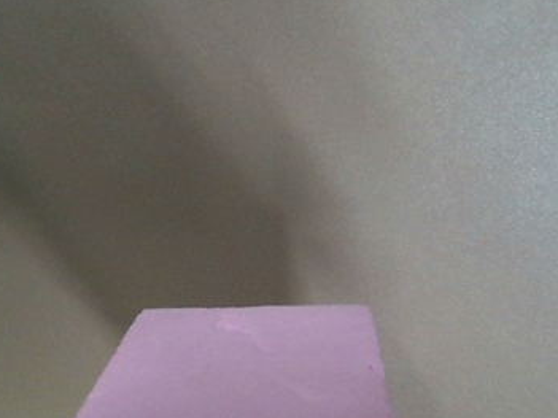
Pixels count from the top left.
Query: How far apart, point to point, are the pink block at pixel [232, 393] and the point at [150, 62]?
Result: 5.1 inches
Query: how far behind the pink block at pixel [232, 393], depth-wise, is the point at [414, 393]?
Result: 4.4 inches
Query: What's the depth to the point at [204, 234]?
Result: 8.8 inches
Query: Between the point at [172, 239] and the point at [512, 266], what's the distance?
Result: 4.8 inches
